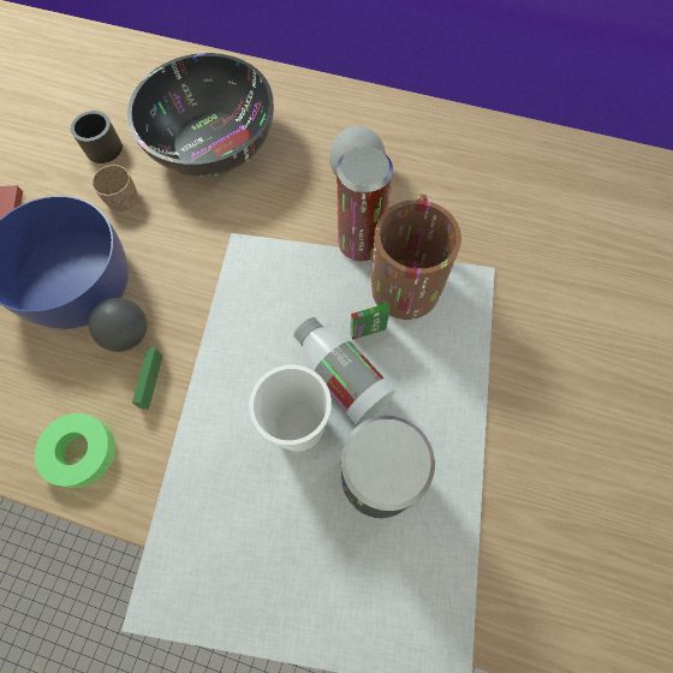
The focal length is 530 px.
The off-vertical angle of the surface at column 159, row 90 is 20 deg.
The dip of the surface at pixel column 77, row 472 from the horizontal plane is 0 deg.
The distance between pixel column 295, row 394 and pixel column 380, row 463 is 14 cm.
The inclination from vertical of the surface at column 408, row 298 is 1 deg.
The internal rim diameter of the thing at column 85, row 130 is 4 cm.
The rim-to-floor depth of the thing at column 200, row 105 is 6 cm.
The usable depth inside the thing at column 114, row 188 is 3 cm.
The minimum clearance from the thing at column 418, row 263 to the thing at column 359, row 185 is 1 cm.
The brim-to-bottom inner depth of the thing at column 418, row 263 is 10 cm.
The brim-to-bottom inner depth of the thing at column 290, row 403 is 8 cm.
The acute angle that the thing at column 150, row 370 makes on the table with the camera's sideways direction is 83 deg.
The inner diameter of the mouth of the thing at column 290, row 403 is 6 cm.
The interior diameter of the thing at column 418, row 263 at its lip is 7 cm.
